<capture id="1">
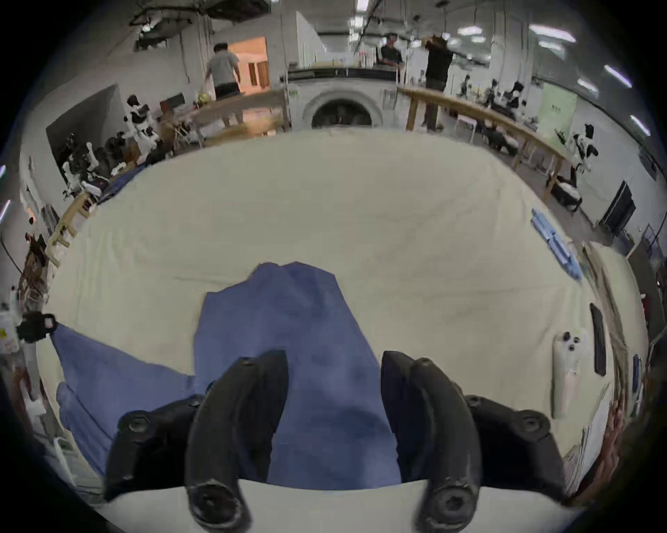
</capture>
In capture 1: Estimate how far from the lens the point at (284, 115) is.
110.2 cm, roughly.
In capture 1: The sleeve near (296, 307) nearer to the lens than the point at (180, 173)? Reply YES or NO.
YES
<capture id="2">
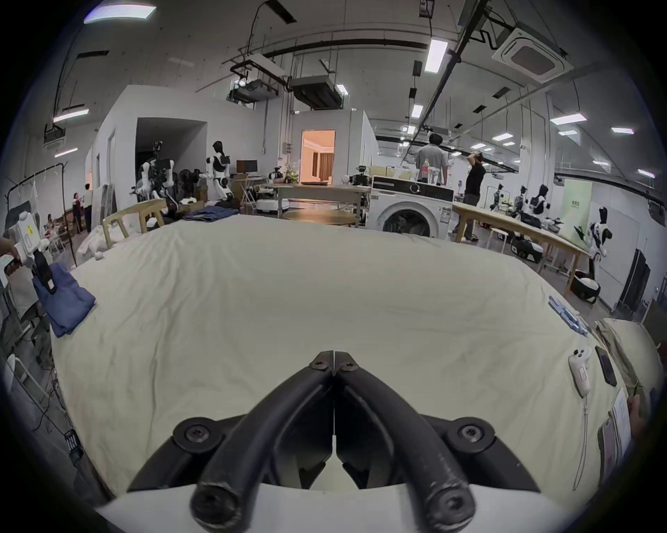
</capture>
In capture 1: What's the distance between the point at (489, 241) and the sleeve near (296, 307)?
Roughly 31.4 cm.
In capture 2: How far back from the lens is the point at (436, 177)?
Roughly 119.0 cm from the viewpoint.
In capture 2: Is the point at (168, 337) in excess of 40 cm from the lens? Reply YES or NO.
NO
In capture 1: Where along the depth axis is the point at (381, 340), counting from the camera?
It's 18.1 cm away.
